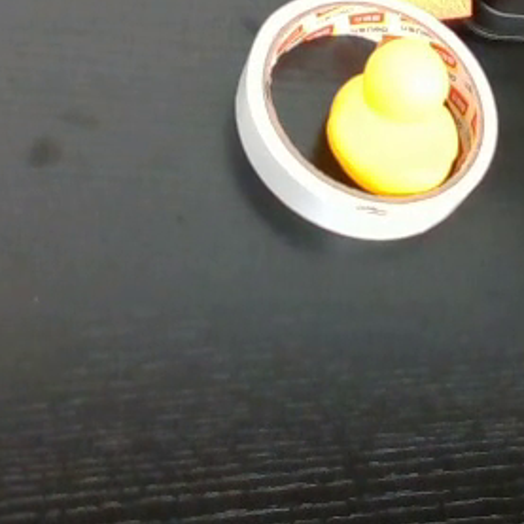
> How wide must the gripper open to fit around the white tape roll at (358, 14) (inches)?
About 3.7 in.
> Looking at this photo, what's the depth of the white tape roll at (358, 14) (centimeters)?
Estimated at 43.8 cm.
